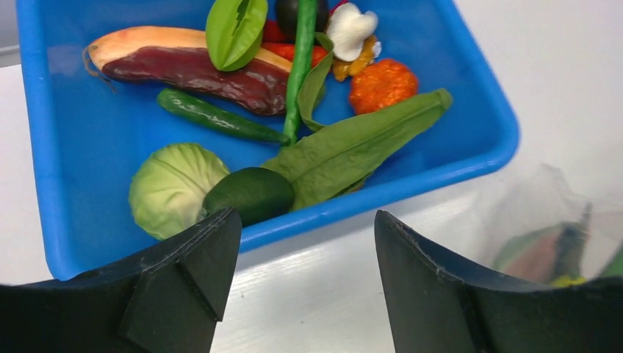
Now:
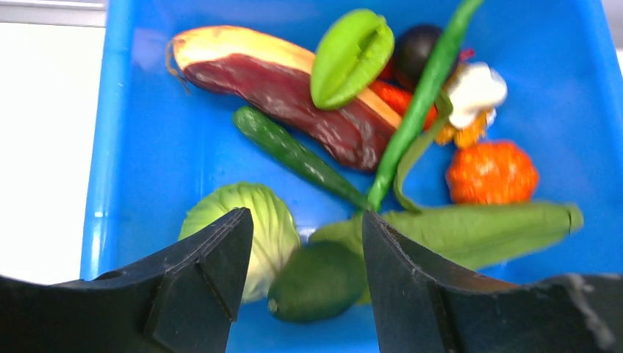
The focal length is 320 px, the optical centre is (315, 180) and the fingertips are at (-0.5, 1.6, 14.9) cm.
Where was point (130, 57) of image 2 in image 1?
[47, 59]
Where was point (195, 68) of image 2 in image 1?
[111, 65]
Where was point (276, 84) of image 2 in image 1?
[184, 63]
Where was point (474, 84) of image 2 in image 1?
[348, 21]
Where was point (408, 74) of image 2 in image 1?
[289, 27]
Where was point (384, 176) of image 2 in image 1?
[291, 111]
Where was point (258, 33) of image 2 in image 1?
[159, 27]
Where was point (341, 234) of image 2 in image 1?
[270, 166]
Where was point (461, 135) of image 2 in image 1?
[353, 66]
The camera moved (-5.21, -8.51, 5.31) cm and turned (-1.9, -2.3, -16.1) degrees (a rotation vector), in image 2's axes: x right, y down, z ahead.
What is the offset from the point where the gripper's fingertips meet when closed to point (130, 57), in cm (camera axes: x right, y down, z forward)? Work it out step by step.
In image 1: (47, 59)
Lens distortion: small
Corrected for the turn = (47, 59) rotated by (1.9, 2.3, 16.1) degrees = (108, -17)
Shift in y = -17 - 57 = -74 px
Pixels from centre = -17 - 180 = -197 px
Depth = (focal length · move down - pixels from centre · move ahead) / shift = (320 · (-8.51) - (-197) · 5.31) / (-74) = (-2723.2 - (-1046.07)) / (-74) = -1677.13 / (-74) = 22.7 cm
Right of the camera ≈ -13.4 cm
Down from the camera ≈ -8.8 cm
From the fingertips = (right, down, depth) - fingertips = (-13.4, -8.8, 22.7) - (-0.5, 1.6, 14.9) = (-12.9, -10.4, 7.8) cm
Between the fingers? no
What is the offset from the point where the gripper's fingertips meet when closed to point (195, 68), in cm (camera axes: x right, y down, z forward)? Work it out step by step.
In image 1: (111, 65)
Lens distortion: small
Corrected for the turn = (111, 65) rotated by (1.9, 2.3, 16.1) degrees = (166, 5)
Shift in y = 5 - 68 = -63 px
Pixels from centre = 5 - 180 = -175 px
Depth = (focal length · move down - pixels from centre · move ahead) / shift = (320 · (-8.51) - (-175) · 5.31) / (-63) = (-2723.2 - (-929.25)) / (-63) = -1793.95 / (-63) = 28.5 cm
Right of the camera ≈ -10.8 cm
Down from the camera ≈ -10.0 cm
From the fingertips = (right, down, depth) - fingertips = (-10.8, -10.0, 28.5) - (-0.5, 1.6, 14.9) = (-10.3, -11.6, 13.6) cm
Between the fingers? no
